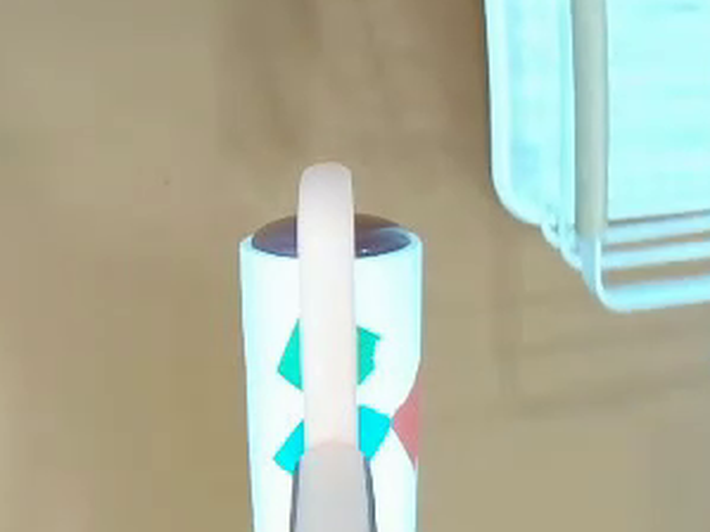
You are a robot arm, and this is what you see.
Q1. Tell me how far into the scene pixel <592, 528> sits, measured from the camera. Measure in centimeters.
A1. About 52.7 cm.

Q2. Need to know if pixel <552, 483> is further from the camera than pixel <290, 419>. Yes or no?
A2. yes

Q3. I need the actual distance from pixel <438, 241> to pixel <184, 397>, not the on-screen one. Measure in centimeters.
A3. 16.7 cm

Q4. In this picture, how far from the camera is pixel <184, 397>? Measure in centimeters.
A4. 47.3 cm from the camera.

